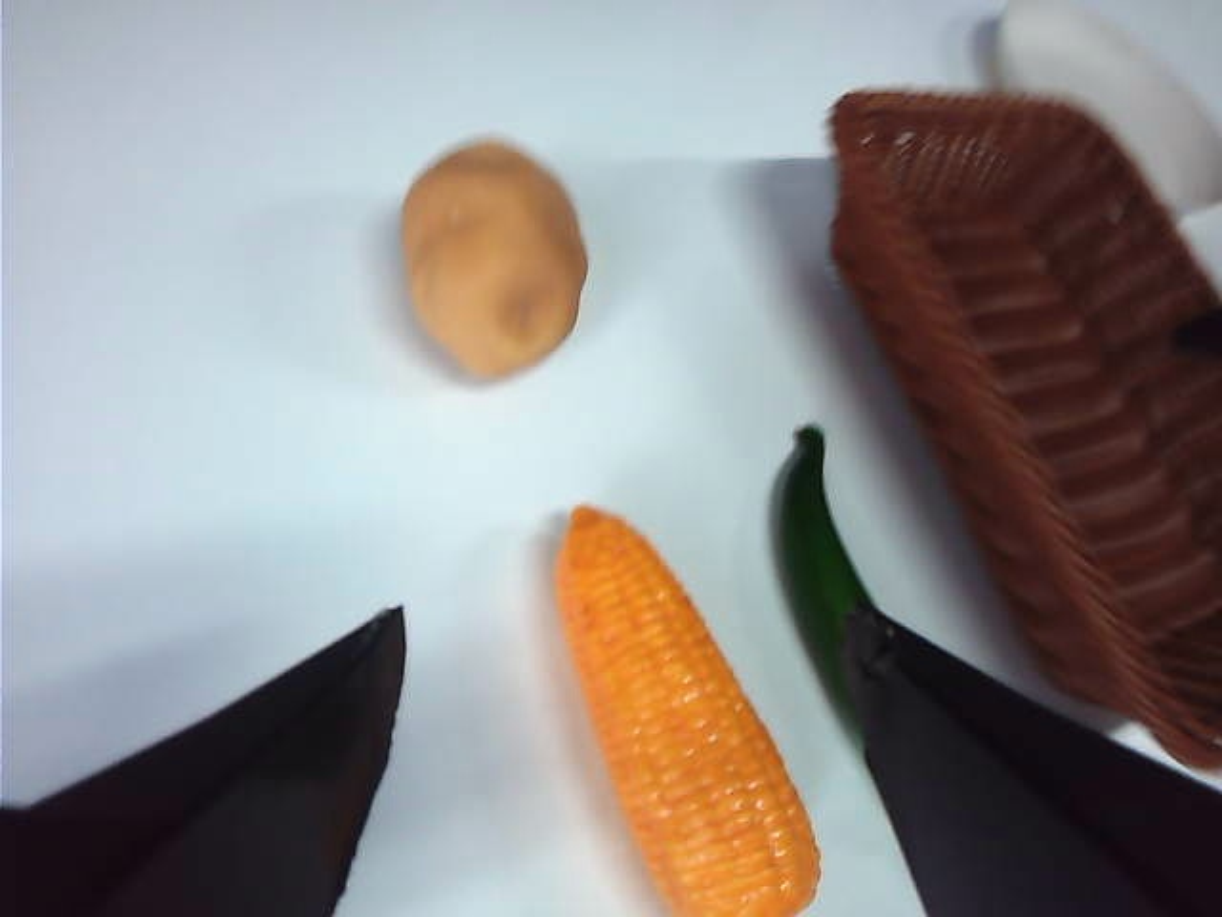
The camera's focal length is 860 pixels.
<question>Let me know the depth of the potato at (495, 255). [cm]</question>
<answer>28.3</answer>
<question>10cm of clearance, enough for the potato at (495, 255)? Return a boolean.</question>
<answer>true</answer>
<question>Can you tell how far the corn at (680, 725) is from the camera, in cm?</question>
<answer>23.6</answer>
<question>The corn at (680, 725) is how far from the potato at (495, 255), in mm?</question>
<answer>157</answer>
